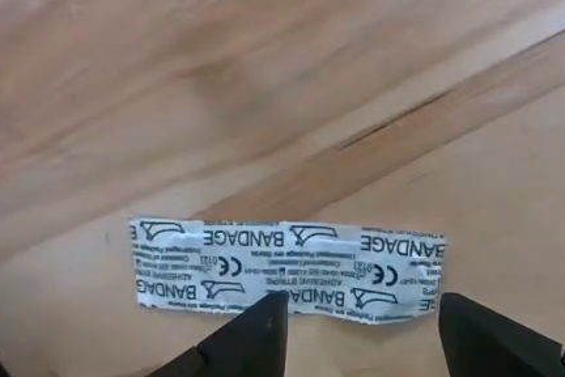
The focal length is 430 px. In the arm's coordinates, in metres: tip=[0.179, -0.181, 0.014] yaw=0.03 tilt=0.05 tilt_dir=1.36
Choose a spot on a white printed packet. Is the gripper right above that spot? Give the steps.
White printed packet: at (359, 274)
Going straight down, the gripper lands at: (357, 293)
Gap right in the picture ~ 0.001 m
Gap up in the picture ~ 0.006 m
Picture right, in the arm's axes = (cos(yaw), sin(yaw)) = (cos(0.03), sin(0.03)) = (1.000, 0.030)
Picture up, in the arm's axes = (-sin(yaw), cos(yaw)) = (-0.030, 1.000)
Move = gap right * picture right + gap up * picture up = 0.001 * (1.000, 0.030) + 0.006 * (-0.030, 1.000) = (0.001, 0.006) m
New position = tip + move = (0.179, -0.181) + (0.001, 0.006) = (0.180, -0.175) m
Length of the move = sqrt(0.001**2 + 0.006**2) = 0.006 m
Lined up (within 0.02 m)? 0.006 < 0.02, so yes
